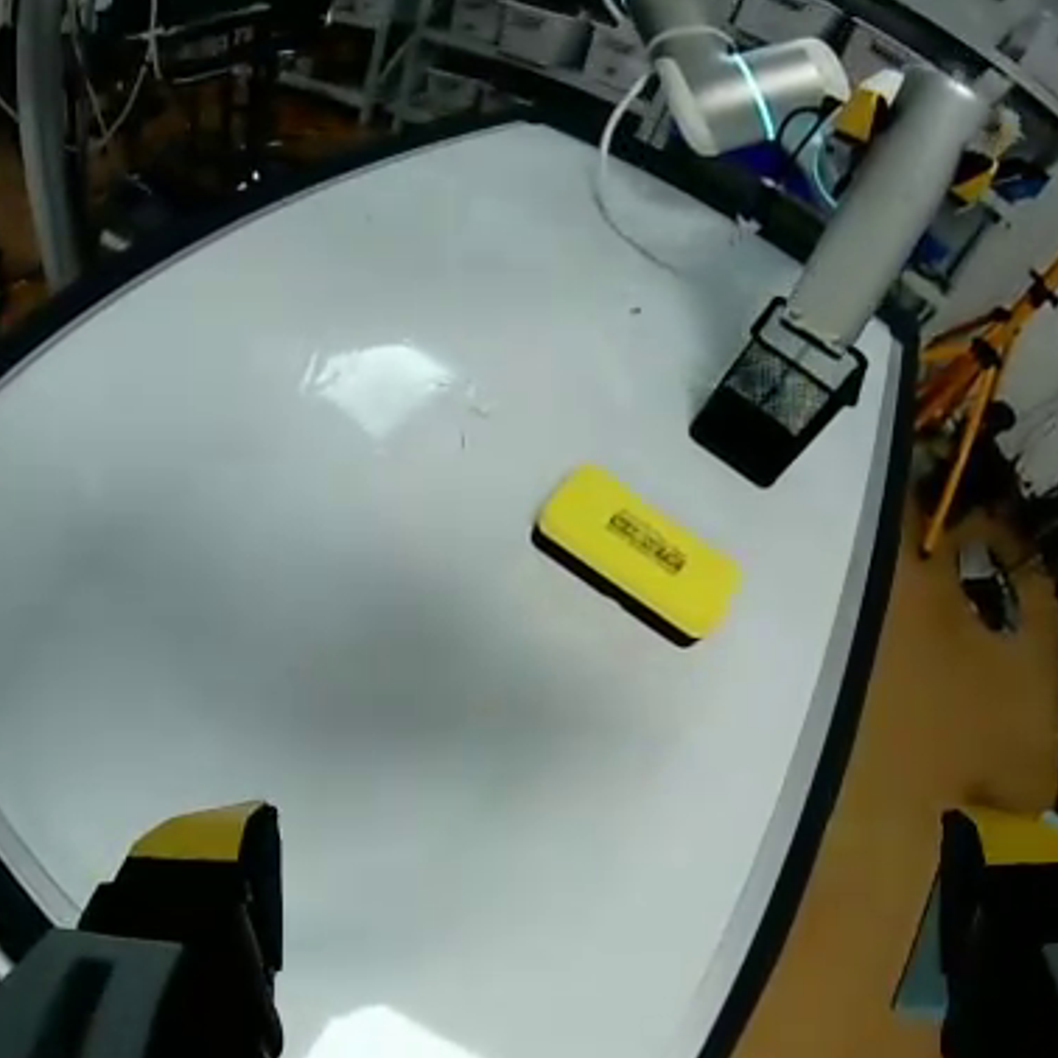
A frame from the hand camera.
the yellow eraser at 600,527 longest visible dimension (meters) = 0.11
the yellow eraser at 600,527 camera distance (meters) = 0.31
